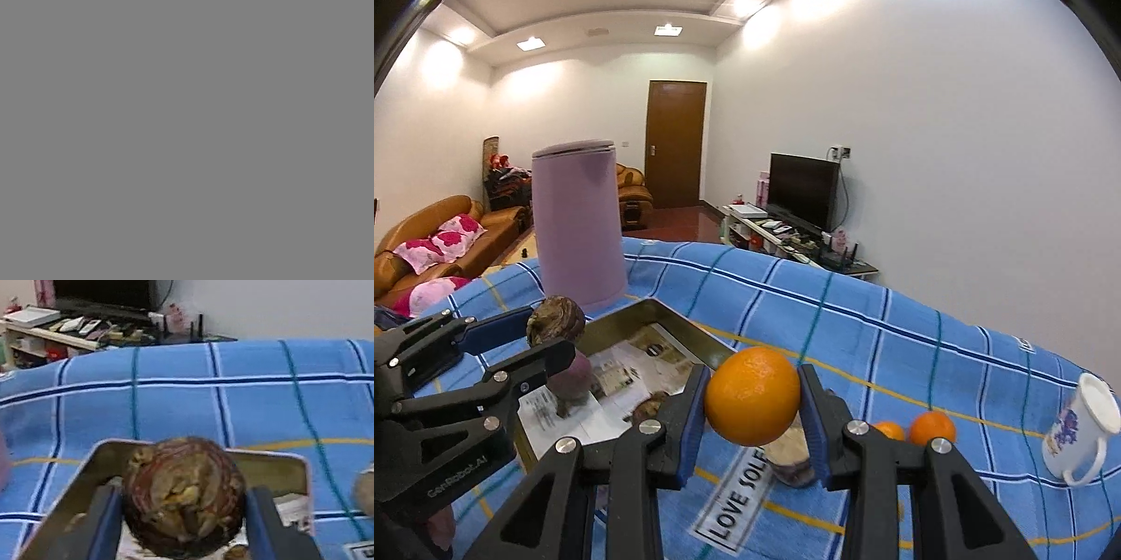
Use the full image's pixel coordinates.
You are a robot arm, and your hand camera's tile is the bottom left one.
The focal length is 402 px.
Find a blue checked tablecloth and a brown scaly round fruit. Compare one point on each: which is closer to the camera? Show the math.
Blue checked tablecloth: pixel (325, 381), depth ≈ 37.9 cm
Brown scaly round fruit: pixel (185, 496), depth ≈ 11.0 cm
Depths: 11.0 < 37.9
Answer: brown scaly round fruit
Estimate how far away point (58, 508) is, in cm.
22.3
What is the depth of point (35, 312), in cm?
220.6
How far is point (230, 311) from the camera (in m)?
1.67
